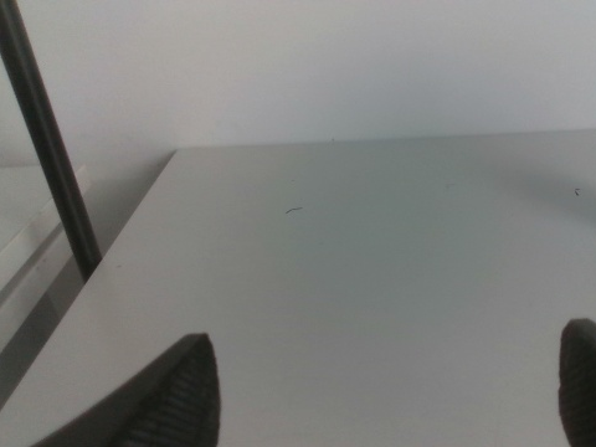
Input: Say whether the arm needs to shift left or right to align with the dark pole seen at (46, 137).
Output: left
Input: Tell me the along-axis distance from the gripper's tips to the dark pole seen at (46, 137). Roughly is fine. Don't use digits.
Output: thirty-one centimetres
